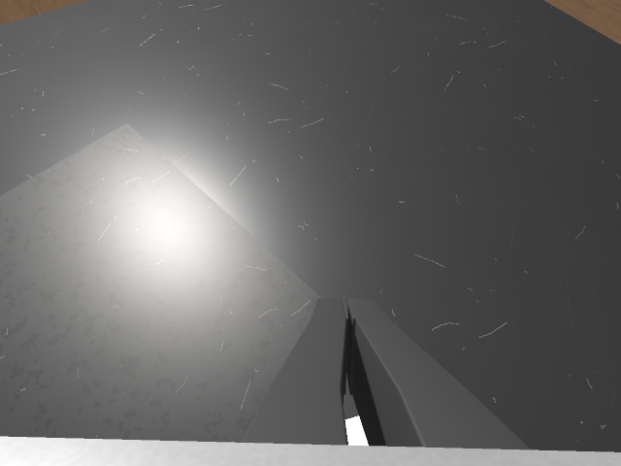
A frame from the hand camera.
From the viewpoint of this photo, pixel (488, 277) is 10.9 inches away.
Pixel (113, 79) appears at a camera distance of 15.5 inches.
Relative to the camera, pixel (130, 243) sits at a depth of 11.5 inches.
